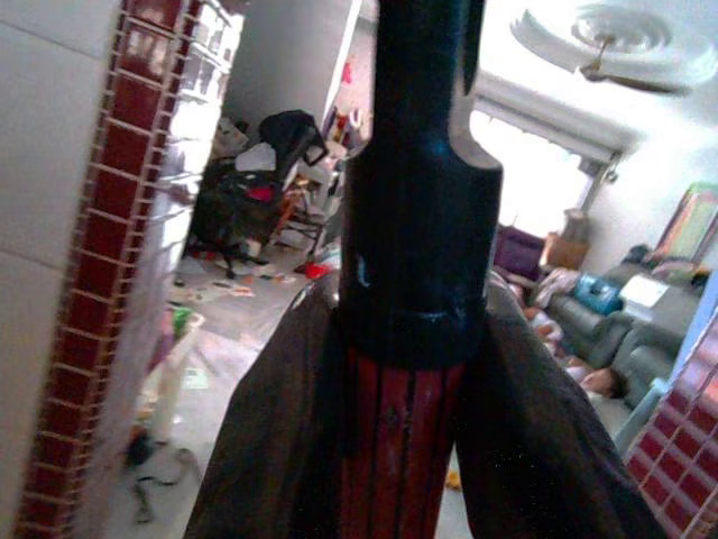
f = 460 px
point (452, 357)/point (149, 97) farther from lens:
point (149, 97)
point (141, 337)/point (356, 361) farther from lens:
point (141, 337)
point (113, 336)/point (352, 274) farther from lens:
point (113, 336)
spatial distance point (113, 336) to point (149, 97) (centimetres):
27.2
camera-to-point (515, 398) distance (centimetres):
6.0
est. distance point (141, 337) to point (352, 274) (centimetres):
63.7
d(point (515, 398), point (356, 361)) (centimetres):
2.4
